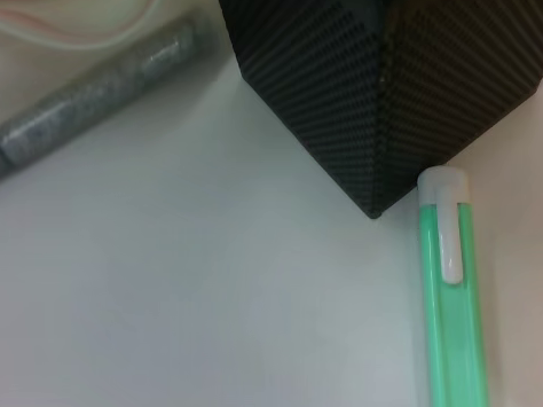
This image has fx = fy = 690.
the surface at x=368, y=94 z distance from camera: 15 centimetres
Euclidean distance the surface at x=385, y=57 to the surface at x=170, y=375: 12 centimetres
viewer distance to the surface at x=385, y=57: 14 centimetres
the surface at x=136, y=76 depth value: 24 centimetres
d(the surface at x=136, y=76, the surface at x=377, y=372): 13 centimetres
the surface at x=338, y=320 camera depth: 21 centimetres
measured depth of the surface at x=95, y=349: 21 centimetres
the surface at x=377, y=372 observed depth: 20 centimetres
